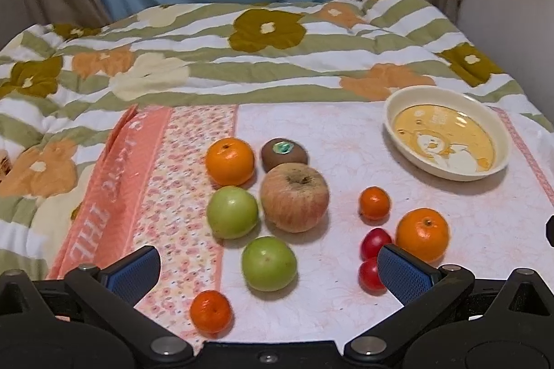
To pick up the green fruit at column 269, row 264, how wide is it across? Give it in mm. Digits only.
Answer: 51
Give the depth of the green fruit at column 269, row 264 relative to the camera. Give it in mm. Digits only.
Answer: 294
